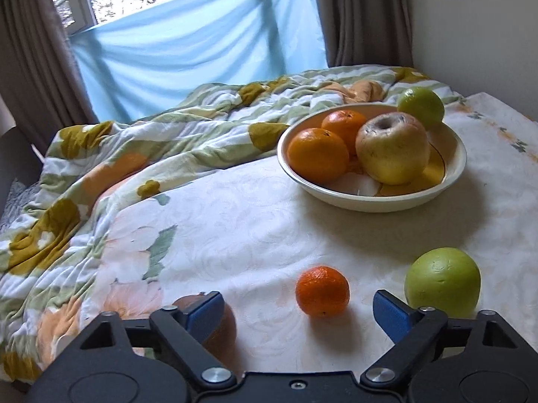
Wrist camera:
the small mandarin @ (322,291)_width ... 3.5 centimeters
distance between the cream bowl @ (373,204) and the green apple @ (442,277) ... 8.8 centimeters
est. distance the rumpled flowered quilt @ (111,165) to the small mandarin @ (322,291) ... 80.2 centimeters
